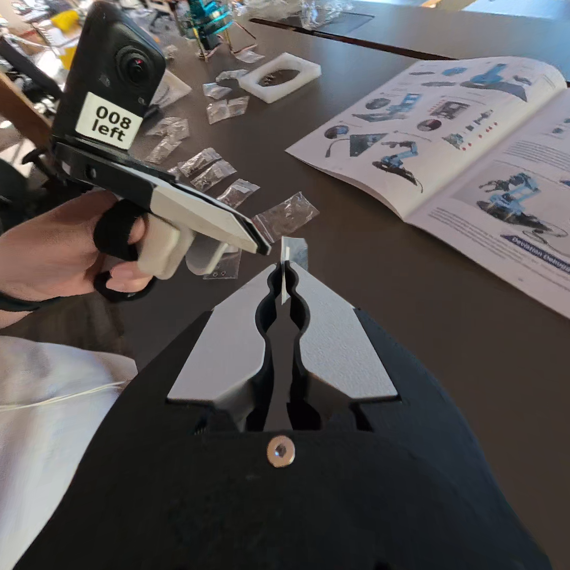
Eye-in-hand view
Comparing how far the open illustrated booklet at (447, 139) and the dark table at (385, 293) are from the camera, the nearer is the dark table.
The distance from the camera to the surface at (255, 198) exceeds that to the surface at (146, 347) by 7.5 cm.
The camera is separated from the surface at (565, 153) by 24.4 cm.
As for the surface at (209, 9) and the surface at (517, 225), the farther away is the surface at (209, 9).
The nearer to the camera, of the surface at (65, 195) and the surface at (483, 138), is the surface at (483, 138).
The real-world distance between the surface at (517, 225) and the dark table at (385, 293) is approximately 13.6 cm.
